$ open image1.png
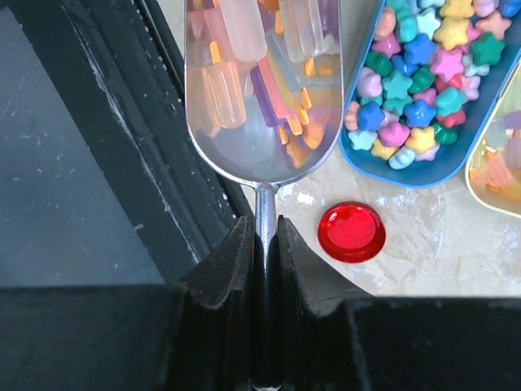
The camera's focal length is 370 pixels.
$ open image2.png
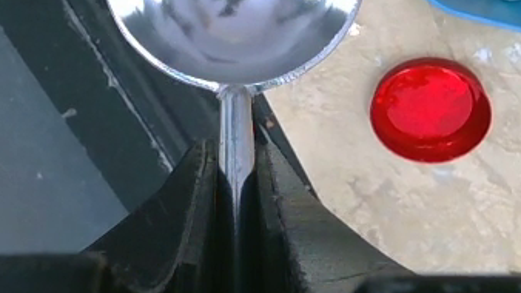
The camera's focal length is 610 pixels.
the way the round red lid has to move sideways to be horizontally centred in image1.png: left.
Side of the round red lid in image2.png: right.
